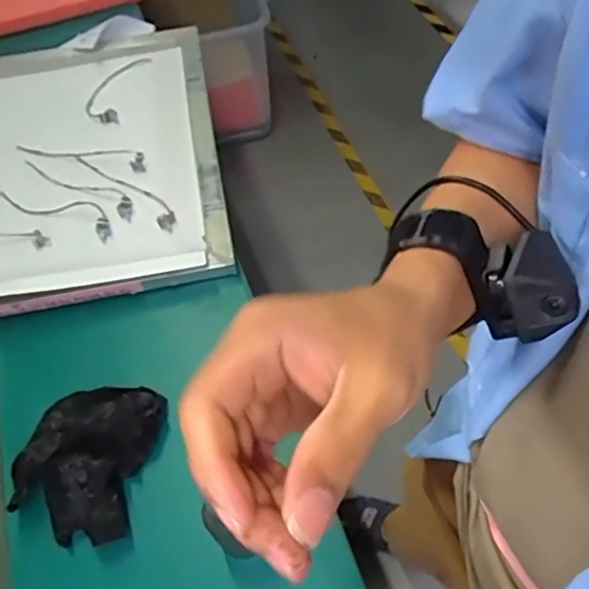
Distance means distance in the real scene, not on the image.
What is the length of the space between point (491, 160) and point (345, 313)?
20.1 centimetres

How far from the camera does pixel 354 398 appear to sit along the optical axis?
0.200m

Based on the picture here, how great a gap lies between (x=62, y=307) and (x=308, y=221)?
126.8cm

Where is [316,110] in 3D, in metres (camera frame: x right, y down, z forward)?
(0.075, -0.606, 2.082)

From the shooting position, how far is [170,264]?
71.8cm

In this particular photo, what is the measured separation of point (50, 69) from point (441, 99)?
834 millimetres

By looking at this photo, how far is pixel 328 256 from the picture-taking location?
1.899 m

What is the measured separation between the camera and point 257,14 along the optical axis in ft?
5.488

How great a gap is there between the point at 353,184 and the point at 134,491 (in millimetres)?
1498

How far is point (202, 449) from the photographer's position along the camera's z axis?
185 mm

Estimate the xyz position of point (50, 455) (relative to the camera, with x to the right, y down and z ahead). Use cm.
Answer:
(-22.9, 15.1, 57.4)

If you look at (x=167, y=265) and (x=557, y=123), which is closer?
(x=557, y=123)

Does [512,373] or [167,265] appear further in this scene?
[167,265]

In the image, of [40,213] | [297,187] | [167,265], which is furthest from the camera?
[297,187]

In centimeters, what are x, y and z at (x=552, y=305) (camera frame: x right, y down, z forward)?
(11.3, 0.5, 26.5)

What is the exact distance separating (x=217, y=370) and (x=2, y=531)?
50.2 cm

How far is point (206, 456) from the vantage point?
0.185 m

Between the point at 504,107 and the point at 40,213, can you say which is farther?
the point at 40,213

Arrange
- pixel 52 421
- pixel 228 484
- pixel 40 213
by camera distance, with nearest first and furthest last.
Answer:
1. pixel 228 484
2. pixel 52 421
3. pixel 40 213

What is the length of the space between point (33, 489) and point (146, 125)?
0.547 m

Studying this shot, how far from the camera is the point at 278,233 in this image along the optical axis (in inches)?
74.79

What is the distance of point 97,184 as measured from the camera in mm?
838

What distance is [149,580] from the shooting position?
568 millimetres
